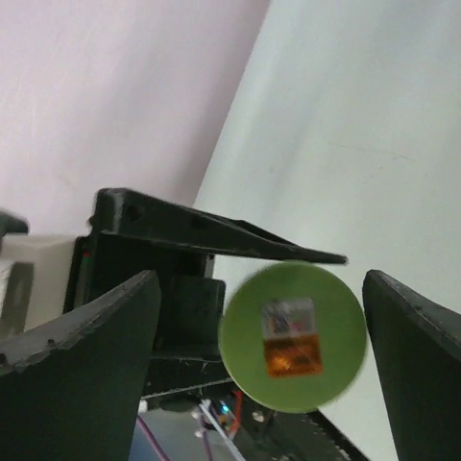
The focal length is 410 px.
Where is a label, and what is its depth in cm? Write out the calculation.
Position in the image: (288, 314)
Edges: (285, 299), (295, 375)
Span in the image = √((295 - 285)² + (375 - 299)²) = 77 px
Actual span ≈ 2.5 cm
Distance from the camera = focal length × actual span / span in the image = 410 × 2.5 / 77 = 13.3 cm
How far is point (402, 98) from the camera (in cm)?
48.2
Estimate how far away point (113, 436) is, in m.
0.104
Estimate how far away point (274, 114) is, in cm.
65.0
